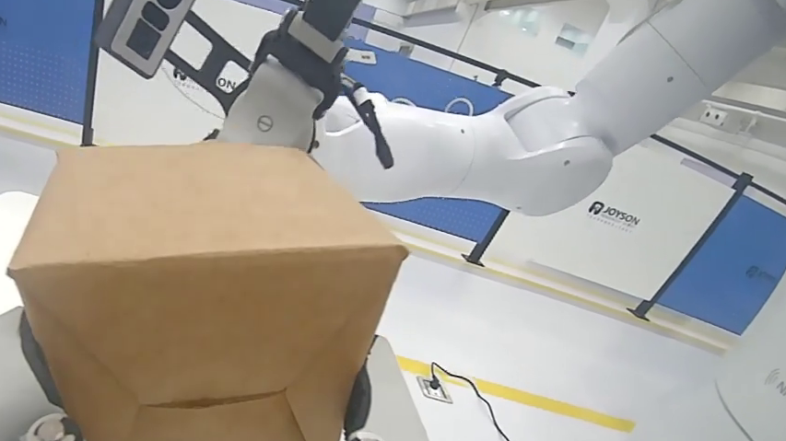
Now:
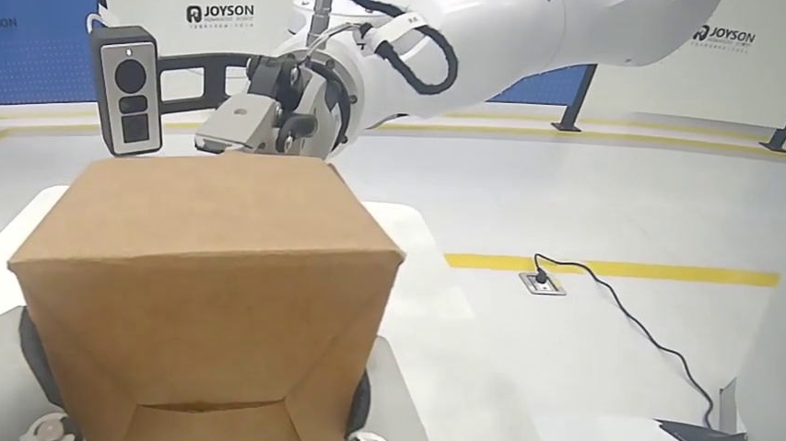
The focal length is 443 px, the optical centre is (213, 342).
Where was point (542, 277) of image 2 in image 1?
[435, 384]
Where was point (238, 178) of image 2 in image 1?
moved
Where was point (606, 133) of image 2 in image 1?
[505, 273]
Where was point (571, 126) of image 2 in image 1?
[477, 260]
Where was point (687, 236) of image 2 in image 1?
[556, 373]
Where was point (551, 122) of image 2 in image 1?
[461, 253]
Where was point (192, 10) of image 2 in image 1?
hidden
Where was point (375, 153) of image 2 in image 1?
hidden
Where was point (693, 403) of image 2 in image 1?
out of view
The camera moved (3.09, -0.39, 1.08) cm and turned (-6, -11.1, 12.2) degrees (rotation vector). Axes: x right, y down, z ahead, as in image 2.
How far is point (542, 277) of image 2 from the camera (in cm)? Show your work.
Same point in image 1: (435, 384)
Lens distortion: too large to triangulate
Estimated depth ≈ 154.6 cm
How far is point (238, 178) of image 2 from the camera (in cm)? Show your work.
Same point in image 1: it moved, so can't triangulate
Estimated depth ≈ 12.0 cm
